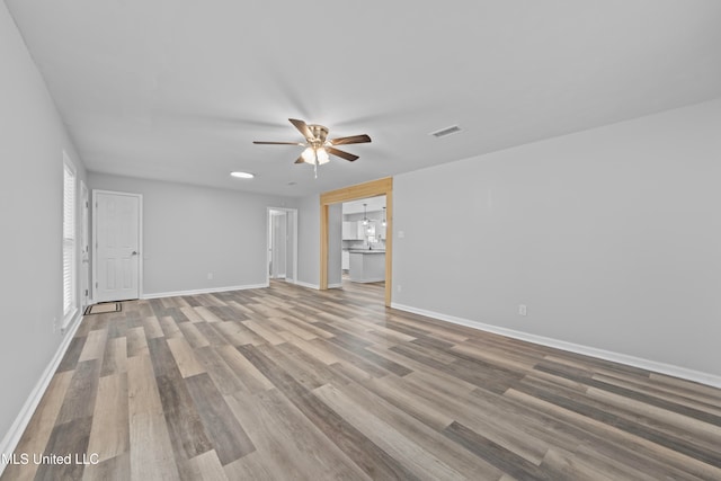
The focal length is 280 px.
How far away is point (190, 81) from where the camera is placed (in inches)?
86.2

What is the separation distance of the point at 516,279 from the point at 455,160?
6.32 feet

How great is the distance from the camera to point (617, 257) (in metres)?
2.87

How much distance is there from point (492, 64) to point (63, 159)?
427cm

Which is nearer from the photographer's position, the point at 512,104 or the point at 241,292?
the point at 512,104

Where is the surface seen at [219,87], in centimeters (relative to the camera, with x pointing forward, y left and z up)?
(226, 115, 125)

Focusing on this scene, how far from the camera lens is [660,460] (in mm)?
1572

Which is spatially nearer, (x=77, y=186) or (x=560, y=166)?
(x=560, y=166)

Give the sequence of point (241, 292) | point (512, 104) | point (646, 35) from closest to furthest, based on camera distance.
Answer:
point (646, 35)
point (512, 104)
point (241, 292)

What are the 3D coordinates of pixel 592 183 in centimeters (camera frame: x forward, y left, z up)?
(303, -253, 63)

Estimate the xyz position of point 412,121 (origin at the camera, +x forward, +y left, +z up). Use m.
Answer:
(2.85, -0.54, 1.23)

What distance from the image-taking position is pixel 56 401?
2049 mm

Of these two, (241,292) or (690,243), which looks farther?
(241,292)

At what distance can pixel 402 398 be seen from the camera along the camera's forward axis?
2160 mm

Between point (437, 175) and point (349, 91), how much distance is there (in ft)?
8.38

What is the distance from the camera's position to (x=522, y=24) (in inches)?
63.4

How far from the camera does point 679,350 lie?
2564 mm

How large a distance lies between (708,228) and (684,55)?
5.12 feet

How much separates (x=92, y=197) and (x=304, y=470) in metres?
6.27

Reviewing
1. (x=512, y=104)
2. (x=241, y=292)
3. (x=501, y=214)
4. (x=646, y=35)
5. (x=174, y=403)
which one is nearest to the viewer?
(x=646, y=35)

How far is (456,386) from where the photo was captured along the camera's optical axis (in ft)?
7.68

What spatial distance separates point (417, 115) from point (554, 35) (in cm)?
121

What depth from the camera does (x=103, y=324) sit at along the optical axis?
3920mm
